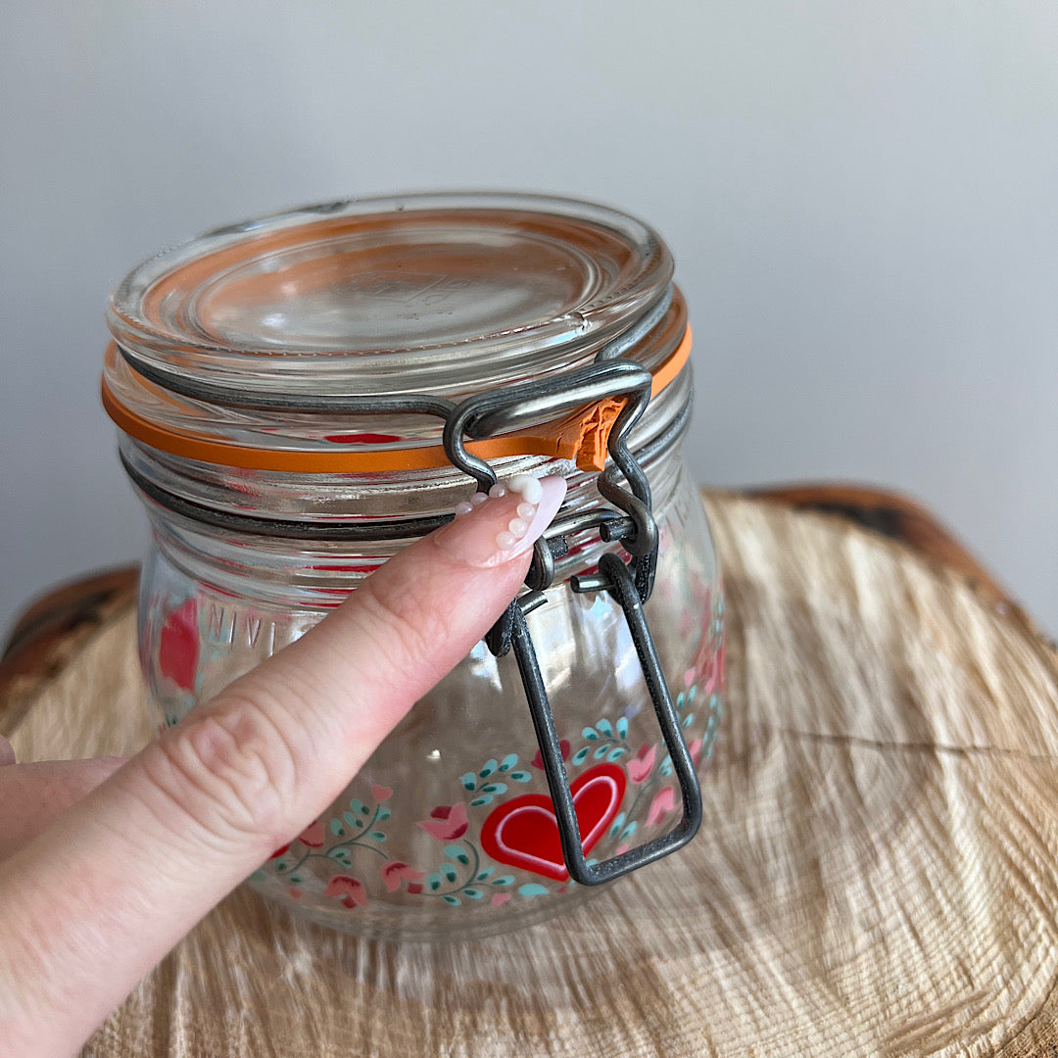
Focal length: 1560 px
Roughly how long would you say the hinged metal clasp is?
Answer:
0.076 m
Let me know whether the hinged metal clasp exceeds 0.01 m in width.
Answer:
yes
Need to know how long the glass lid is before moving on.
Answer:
0.100 m
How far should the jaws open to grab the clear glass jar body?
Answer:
0.099 m
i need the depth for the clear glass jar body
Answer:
0.264 m
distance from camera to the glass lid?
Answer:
0.280 m
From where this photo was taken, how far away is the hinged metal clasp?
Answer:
0.248 m
